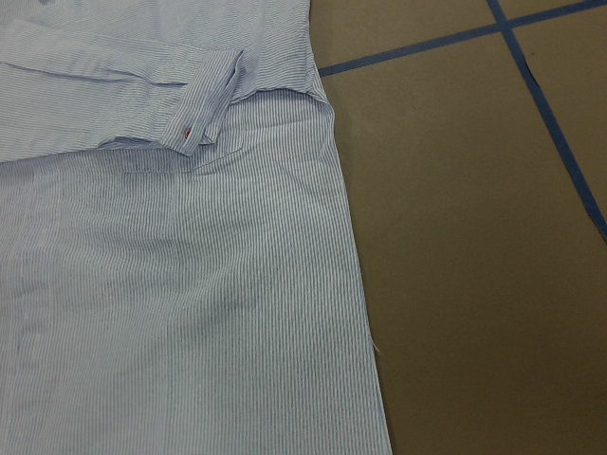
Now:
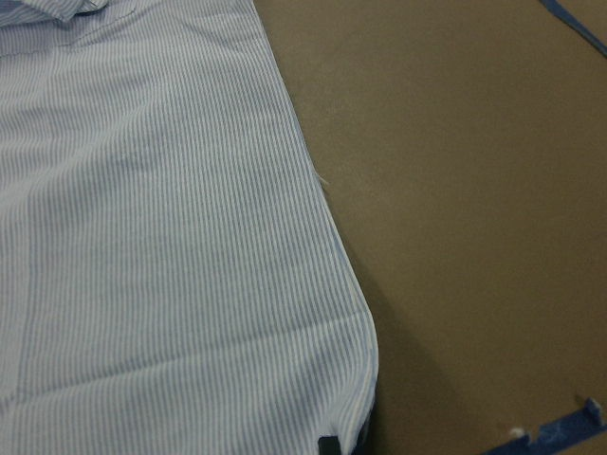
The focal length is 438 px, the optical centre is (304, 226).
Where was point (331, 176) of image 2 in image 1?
[381, 344]
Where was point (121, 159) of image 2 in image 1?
[230, 300]
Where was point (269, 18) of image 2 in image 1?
[351, 173]
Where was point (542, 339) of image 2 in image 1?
out of view
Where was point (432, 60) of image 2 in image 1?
[478, 246]
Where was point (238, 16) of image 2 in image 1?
[325, 167]
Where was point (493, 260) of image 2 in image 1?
[486, 441]
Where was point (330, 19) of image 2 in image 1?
[401, 184]
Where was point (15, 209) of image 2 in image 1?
[155, 329]
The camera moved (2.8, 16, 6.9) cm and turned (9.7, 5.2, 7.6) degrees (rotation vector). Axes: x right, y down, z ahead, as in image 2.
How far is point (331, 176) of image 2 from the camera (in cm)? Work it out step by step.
In image 1: (381, 344)
Lens distortion: small
With the camera's turn undone = (381, 344) rotated by (-9.7, -5.2, -7.6) degrees = (365, 416)
Parallax in y = 416 - 176 = 240 px
Pixels from centre = 416 - 226 = 190 px
Depth = (focal length * move down - pixels from centre * move ahead) / parallax = (438 * 16 - 190 * 6.9) / 240 = (7008 - 1311) / 240 = 5697 / 240 = 23.7 cm
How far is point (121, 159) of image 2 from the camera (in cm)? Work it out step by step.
In image 1: (230, 300)
Lens distortion: small
With the camera's turn undone = (230, 300) rotated by (-9.7, -5.2, -7.6) degrees = (200, 394)
Parallax in y = 394 - 159 = 235 px
Pixels from centre = 394 - 226 = 168 px
Depth = (focal length * move down - pixels from centre * move ahead) / parallax = (438 * 16 - 168 * 6.9) / 235 = (7008 - 1159.2) / 235 = 5848.8 / 235 = 24.9 cm
